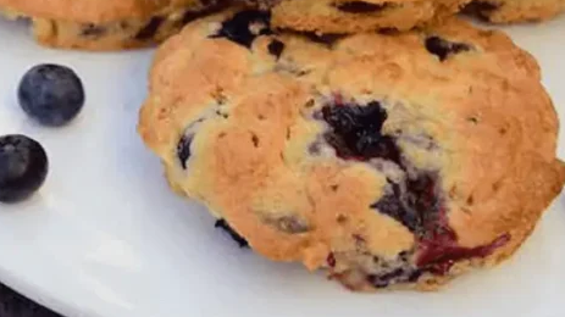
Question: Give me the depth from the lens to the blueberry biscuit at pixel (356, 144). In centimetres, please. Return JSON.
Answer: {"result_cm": 38.0}

